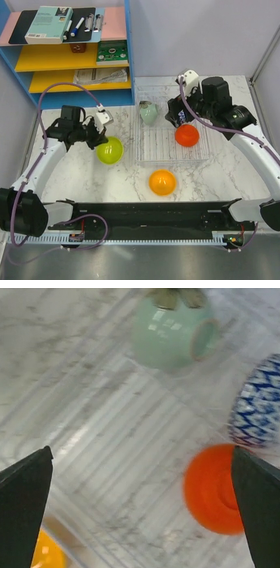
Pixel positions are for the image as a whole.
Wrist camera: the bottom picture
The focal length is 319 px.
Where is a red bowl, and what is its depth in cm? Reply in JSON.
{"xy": [215, 490], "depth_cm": 35.0}
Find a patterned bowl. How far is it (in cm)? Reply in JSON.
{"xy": [268, 400], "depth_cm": 32.4}
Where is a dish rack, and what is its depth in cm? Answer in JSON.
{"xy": [114, 462], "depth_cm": 43.6}
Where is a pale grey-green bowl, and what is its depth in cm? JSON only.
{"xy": [170, 328], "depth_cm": 34.5}
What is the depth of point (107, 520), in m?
0.421
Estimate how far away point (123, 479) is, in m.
0.431
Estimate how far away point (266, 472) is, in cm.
11.2
